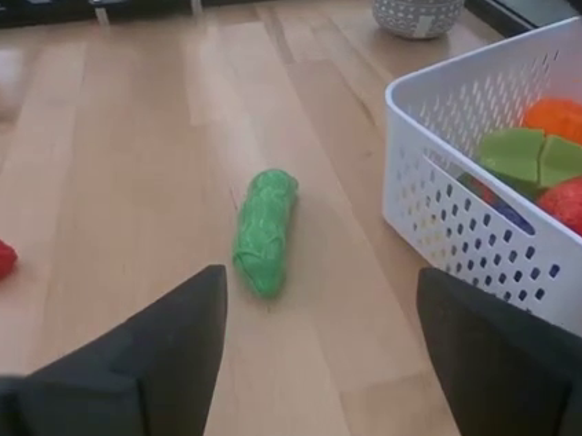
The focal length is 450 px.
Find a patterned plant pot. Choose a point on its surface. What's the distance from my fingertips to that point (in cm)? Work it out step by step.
Where the fingertips would meet: pixel (328, 292), depth ≈ 10.9 cm
Patterned plant pot: pixel (416, 14), depth ≈ 43.3 cm
Forward = object depth − fingertip depth = 43.3 − 10.9 = 32.4 cm
Right of the fingertips ≈ 11.8 cm
Down from the fingertips ≈ -21.5 cm
Total distance = √(forward² + right² + down²) = √(32.4² + 11.8² + (-21.5)²) = 40.6 cm
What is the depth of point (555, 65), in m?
0.302
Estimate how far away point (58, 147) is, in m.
0.346
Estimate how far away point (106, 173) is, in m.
0.323
